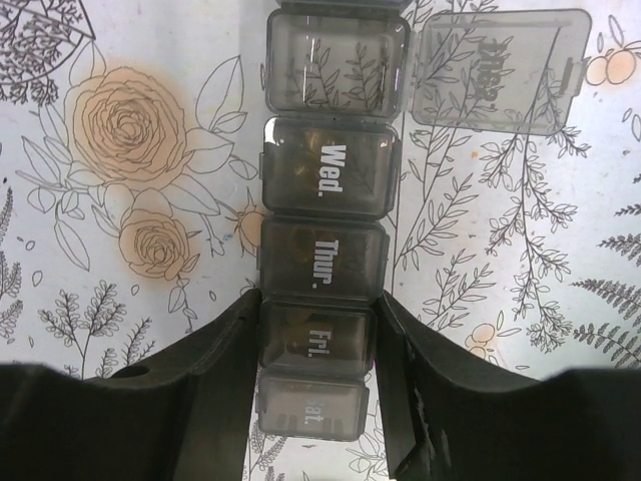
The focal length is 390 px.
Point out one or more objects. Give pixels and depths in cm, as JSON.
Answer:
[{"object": "containers", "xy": [323, 259], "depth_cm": 12.1}]

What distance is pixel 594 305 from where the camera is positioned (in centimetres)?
15.7

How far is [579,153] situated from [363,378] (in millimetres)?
109

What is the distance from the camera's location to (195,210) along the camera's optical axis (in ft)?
0.463

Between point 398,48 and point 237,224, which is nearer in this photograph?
point 398,48

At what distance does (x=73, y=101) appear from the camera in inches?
5.06

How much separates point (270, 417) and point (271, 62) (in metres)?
0.114

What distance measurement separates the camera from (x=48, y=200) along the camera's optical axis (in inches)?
5.47

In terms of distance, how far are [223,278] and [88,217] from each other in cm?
5.3

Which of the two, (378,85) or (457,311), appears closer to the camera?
(378,85)

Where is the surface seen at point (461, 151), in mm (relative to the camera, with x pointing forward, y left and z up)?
(136, -49, 32)

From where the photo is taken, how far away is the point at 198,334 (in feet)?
0.319

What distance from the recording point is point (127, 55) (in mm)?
124

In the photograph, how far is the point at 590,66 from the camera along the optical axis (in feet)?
0.420

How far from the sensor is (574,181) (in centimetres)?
14.1

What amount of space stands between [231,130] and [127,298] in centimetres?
7.7

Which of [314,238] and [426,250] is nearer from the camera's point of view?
[314,238]

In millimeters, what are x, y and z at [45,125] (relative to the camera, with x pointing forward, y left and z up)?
(131, 93, 40)
